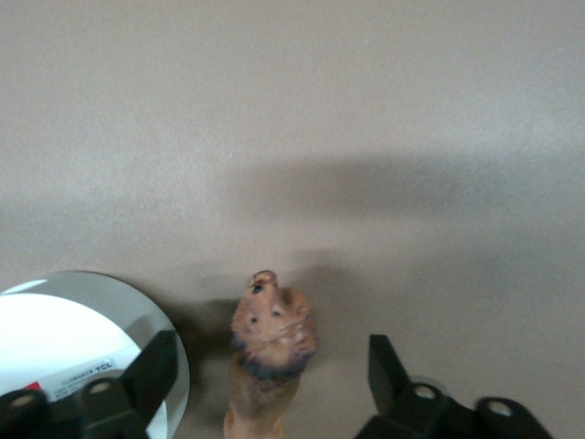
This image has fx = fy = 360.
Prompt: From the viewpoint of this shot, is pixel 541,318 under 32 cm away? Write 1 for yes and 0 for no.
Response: 1

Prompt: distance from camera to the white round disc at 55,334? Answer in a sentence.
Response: It's roughly 15.5 cm from the lens.

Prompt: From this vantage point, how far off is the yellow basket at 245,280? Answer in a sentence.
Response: I don't see any yellow basket in this image.

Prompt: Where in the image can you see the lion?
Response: 270,347

